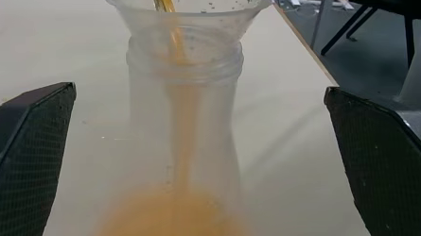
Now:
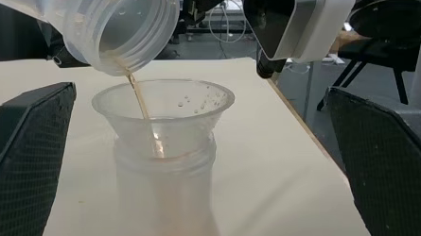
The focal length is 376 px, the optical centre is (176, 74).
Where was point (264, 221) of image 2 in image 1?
[280, 150]
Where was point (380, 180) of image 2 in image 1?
on the gripper
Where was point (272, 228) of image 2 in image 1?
[289, 158]
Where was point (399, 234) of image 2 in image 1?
on the gripper
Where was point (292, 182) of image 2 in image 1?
[309, 115]
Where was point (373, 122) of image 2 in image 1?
on the gripper
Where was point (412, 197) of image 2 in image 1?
on the gripper
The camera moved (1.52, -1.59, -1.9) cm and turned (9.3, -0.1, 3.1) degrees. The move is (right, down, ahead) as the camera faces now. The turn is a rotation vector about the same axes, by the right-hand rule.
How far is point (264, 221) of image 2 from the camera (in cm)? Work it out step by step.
Same point in image 1: (280, 150)
Lens distortion: small
With the camera's turn undone = (280, 150) rotated by (-9.3, 0.1, -3.1) degrees = (291, 210)
Disparity in x = 291 - 264 = 27 px
Pixels from centre = 291 - 176 = 115 px
Depth = (focal length × move right - pixels from centre × move ahead) / disparity = (376 × 1.52 - 115 × (-1.9)) / 27 = (571.52 - (-218.5)) / 27 = 790.02 / 27 = 29.3 cm
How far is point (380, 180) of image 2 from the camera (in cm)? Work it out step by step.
Same point in image 1: it moves with the camera, so can't triangulate
Depth by eye ≈ 7.5 cm
